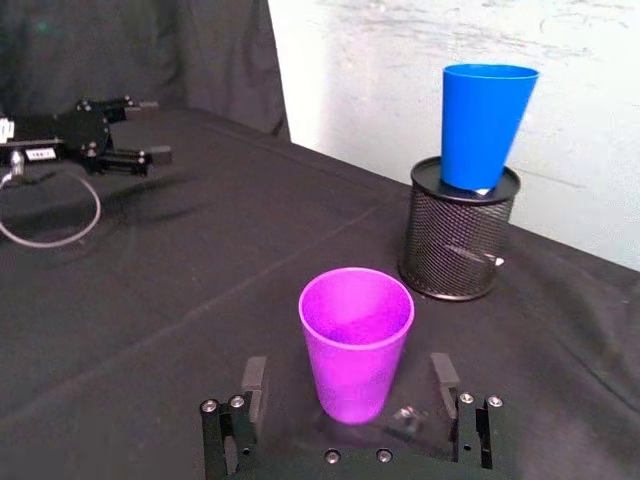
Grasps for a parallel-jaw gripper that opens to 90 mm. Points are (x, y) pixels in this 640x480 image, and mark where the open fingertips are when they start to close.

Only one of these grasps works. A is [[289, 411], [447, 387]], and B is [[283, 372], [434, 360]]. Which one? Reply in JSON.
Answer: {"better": "B", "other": "slips"}

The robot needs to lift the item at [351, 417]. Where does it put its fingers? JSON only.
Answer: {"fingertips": [[282, 336], [428, 344]]}

